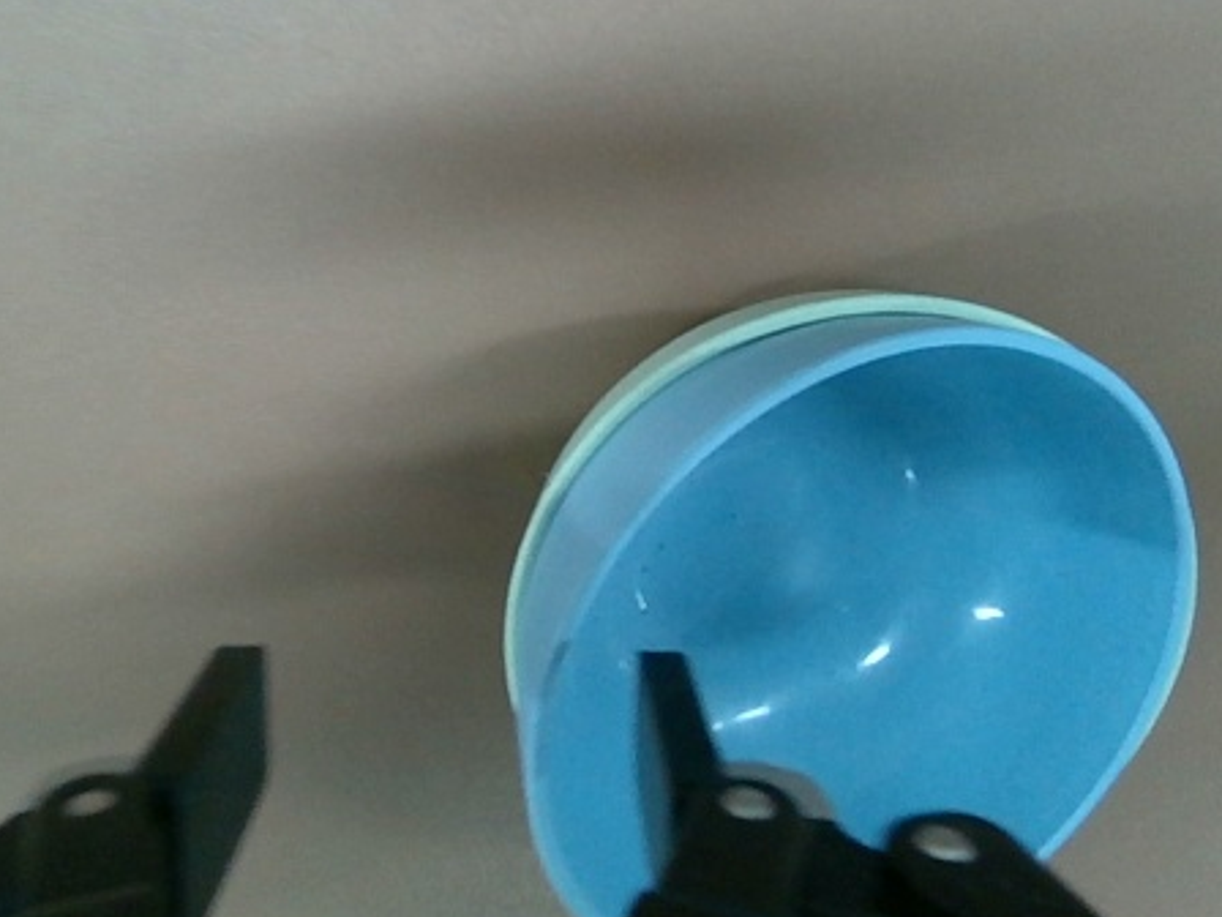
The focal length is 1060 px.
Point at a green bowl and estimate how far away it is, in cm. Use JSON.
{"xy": [568, 462], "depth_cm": 19.5}
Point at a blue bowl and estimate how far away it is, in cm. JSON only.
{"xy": [917, 650], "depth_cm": 24.1}
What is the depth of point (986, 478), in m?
0.228
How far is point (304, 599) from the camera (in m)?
0.254
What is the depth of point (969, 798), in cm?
22.1
